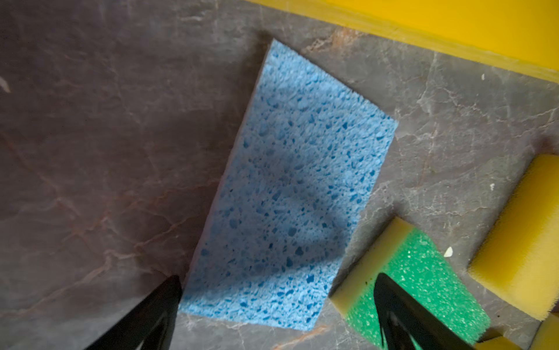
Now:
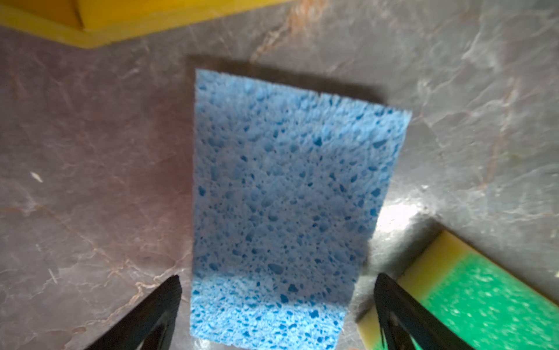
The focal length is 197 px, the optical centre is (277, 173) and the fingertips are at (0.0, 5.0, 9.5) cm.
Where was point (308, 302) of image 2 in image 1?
[308, 266]
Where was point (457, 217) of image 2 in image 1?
[403, 208]
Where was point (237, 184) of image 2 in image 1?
[279, 144]
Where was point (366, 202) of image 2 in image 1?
[365, 179]
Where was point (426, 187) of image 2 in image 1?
[389, 182]
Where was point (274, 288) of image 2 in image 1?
[284, 250]
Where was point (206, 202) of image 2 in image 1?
[247, 155]
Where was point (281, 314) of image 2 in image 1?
[283, 279]
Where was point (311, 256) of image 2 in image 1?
[320, 220]
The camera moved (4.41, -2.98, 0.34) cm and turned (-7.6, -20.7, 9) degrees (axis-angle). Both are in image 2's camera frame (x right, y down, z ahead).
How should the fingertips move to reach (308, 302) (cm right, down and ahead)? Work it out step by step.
Match in image 1: (308, 266)
Lens distortion: small
Corrected for the turn = (308, 266) rotated by (7.6, 20.7, -9) degrees = (399, 234)
Parallax in x = 399 - 308 = 91 px
Pixels from centre = 399 - 277 = 122 px
Depth = (focal length * move right - pixels from centre * move ahead) / parallax = (197 * 4.41 - 122 * 0.34) / 91 = (868.77 - 41.48) / 91 = 827.29 / 91 = 9.1 cm
Right of the camera ≈ 1.4 cm
Down from the camera ≈ 5.6 cm
Offset = (right, down, depth) - fingertips = (1.4, 5.6, 9.1) - (0.0, 5.0, 9.5) = (1.4, 0.6, -0.4) cm
Between the fingers? yes
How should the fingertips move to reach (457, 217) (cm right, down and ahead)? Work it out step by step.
Match in image 1: (403, 208)
Lens distortion: small
Corrected for the turn = (403, 208) rotated by (7.6, 20.7, -9) degrees = (543, 155)
Parallax in x = 543 - 457 = 86 px
Pixels from centre = 543 - 277 = 266 px
Depth = (focal length * move right - pixels from centre * move ahead) / parallax = (197 * 4.41 - 266 * 0.34) / 86 = (868.77 - 90.44) / 86 = 778.33 / 86 = 9.1 cm
Right of the camera = (x - centre x) * depth / focal length = (457 - 277) * 9.1 / 197 = 8.3 cm
Down from the camera = (y - centre y) * depth / focal length = (217 - 173) * 9.1 / 197 = 2.0 cm
Offset = (right, down, depth) - fingertips = (8.3, 2.0, 9.1) - (0.0, 5.0, 9.5) = (8.3, -3.0, -0.4) cm
Between the fingers? no
